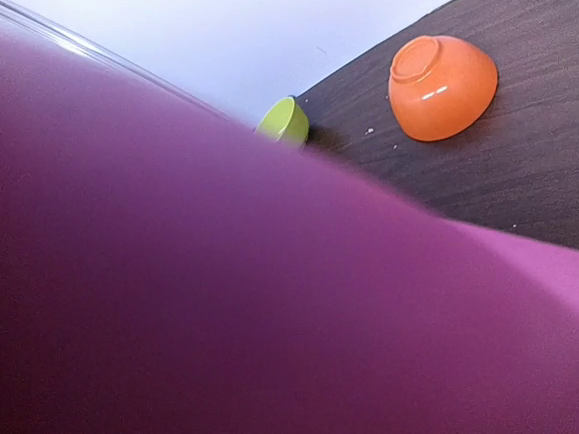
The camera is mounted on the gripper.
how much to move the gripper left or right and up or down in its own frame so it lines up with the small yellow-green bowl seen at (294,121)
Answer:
1.7 inches to the left, 1.7 inches up.
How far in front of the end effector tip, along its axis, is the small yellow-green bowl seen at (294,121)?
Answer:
15.9 inches.
